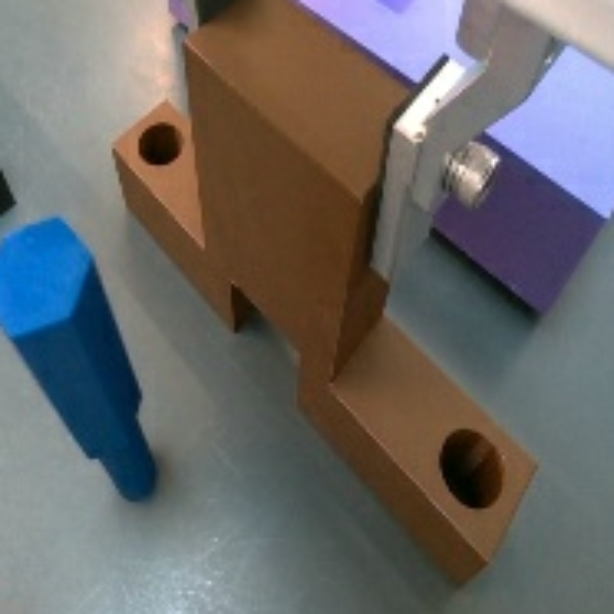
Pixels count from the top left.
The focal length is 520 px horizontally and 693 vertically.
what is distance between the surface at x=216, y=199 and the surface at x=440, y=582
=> approximately 0.122 meters
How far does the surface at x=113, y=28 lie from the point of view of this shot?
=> approximately 0.282 meters
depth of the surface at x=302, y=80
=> approximately 0.129 meters
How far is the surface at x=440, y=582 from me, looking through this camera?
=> approximately 0.179 meters
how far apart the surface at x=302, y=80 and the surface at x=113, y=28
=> approximately 0.203 meters
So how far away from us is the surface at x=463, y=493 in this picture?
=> approximately 0.193 meters
